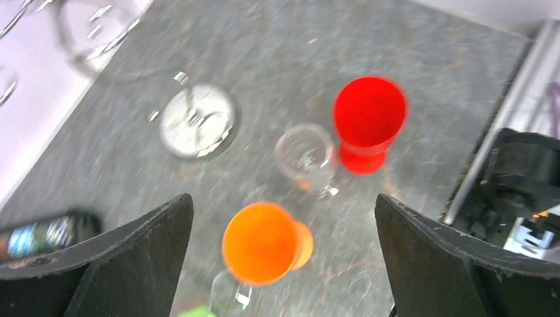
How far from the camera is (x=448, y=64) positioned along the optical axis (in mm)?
508

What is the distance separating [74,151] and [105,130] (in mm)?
76

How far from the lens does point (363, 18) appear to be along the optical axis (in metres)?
0.566

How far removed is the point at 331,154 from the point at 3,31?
58.8 centimetres

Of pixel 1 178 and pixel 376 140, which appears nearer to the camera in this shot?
pixel 376 140

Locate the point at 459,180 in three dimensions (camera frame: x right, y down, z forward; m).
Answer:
(0.271, 0.033, 0.456)

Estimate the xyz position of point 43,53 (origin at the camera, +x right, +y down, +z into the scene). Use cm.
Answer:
(-44.0, -19.5, 58.8)

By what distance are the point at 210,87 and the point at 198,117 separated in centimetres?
6.3

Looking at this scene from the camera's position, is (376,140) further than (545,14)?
No

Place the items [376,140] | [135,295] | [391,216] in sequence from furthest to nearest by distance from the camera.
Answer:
[376,140], [391,216], [135,295]

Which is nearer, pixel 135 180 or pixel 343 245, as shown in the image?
pixel 343 245

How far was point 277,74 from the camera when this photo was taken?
1.874 ft

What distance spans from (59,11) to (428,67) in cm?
66.7

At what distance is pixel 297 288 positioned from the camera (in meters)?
0.463

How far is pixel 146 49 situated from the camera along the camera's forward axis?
65.3cm

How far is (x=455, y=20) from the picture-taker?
52.8 cm

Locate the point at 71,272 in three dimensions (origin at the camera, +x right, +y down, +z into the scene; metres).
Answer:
(-0.044, 0.024, 0.066)

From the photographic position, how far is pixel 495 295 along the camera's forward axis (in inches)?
2.45

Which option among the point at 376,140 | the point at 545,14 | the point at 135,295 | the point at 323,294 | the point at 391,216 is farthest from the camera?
the point at 545,14

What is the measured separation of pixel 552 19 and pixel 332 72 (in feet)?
1.192

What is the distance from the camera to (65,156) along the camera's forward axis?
0.621 meters

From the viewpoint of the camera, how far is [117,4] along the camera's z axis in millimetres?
656

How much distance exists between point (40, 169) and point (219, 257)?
0.421 metres
